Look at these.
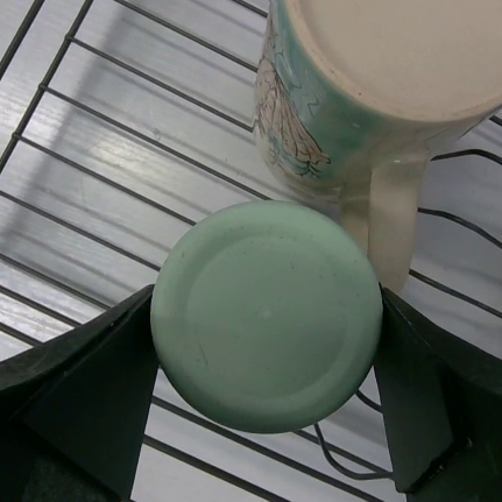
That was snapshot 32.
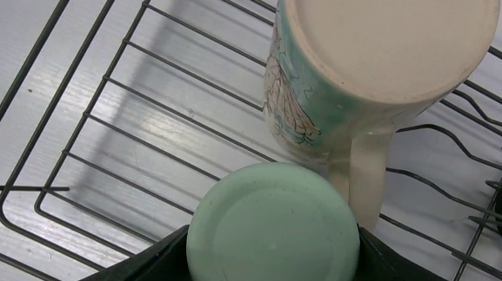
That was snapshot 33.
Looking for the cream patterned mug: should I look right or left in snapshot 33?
right

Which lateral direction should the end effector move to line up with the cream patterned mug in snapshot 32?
right

